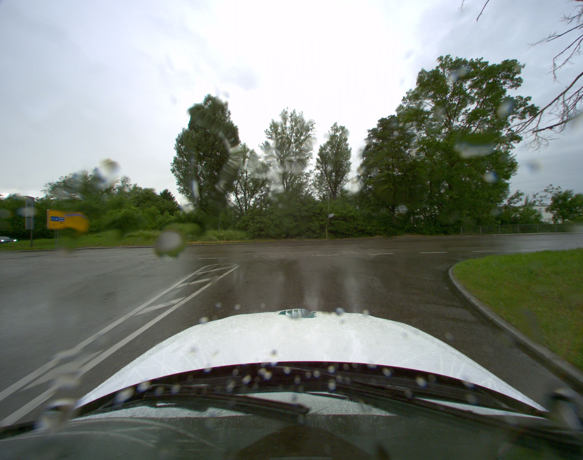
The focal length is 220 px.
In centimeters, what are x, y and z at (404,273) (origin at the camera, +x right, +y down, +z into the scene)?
(348, 142, 696)

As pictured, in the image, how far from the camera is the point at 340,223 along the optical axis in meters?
24.2

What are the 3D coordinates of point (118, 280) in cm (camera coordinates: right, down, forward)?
(-548, 159, 677)

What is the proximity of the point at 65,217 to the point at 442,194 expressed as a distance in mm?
41838

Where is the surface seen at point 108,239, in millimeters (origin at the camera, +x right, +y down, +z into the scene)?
(-21200, 1180, 24703)

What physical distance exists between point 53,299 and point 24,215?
118 ft

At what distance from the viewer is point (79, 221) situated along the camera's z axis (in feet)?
84.6

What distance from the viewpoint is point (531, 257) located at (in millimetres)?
8802

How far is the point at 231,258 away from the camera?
11391 millimetres

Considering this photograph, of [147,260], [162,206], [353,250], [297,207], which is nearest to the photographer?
[147,260]

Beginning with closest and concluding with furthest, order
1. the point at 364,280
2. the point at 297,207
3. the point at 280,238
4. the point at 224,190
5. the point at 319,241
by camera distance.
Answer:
the point at 364,280
the point at 319,241
the point at 280,238
the point at 297,207
the point at 224,190

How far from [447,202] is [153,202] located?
202 feet

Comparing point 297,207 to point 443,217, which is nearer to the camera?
point 297,207

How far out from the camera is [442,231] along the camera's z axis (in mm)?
26345

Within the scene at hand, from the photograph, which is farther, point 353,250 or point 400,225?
point 400,225

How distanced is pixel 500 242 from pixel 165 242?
98.2 ft

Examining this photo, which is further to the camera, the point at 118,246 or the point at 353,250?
the point at 118,246

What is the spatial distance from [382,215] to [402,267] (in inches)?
957

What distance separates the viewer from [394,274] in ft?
22.4

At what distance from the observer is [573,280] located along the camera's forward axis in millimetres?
5110

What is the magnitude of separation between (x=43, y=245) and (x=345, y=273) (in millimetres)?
32562

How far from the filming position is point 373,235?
25.2 metres

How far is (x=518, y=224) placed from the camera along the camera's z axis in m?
30.9
